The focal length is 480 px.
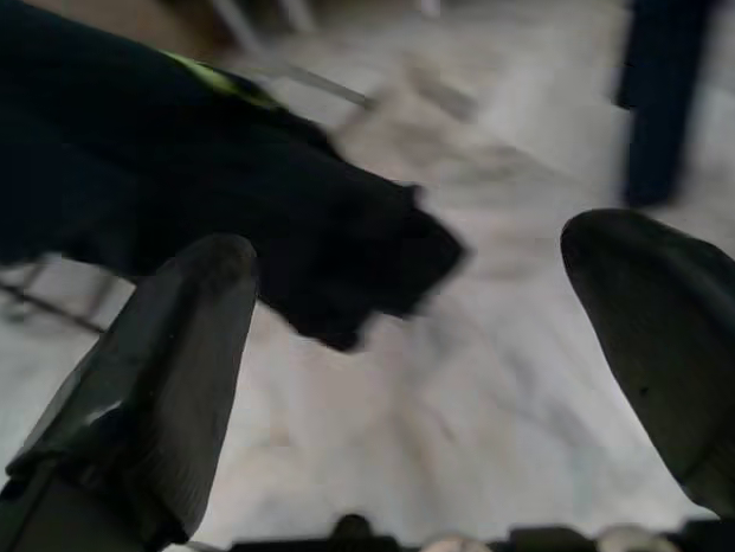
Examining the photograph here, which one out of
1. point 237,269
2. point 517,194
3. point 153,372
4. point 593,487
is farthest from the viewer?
point 517,194

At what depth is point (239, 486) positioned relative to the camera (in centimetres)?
76.9

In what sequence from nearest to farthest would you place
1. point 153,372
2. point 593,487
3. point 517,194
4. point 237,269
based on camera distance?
point 153,372
point 237,269
point 593,487
point 517,194

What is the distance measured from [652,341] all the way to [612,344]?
13 millimetres

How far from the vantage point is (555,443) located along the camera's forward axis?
2.090ft

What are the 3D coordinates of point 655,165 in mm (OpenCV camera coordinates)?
(438, -168, 723)

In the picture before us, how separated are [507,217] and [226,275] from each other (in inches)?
31.00

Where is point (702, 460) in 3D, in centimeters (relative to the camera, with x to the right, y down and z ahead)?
(4.7, 2.6, 6.7)

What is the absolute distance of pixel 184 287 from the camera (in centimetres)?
7.2

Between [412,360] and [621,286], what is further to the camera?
[412,360]

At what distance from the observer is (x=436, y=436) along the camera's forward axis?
70.7 centimetres

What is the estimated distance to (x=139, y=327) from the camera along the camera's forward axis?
0.065m

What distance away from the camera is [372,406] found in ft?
2.495

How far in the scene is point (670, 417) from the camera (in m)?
0.073

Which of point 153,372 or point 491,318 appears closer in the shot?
point 153,372

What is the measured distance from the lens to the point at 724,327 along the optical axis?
6.1 cm

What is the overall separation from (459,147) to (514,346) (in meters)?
0.407

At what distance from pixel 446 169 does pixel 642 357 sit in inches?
33.90

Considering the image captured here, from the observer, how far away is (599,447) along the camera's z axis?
615 mm

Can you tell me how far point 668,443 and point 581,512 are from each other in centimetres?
61.7

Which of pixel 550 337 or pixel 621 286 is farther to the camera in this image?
pixel 550 337

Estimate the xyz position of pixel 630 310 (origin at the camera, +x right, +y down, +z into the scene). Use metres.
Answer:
(0.044, 0.006, 0.080)

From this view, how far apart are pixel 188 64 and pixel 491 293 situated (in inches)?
24.33
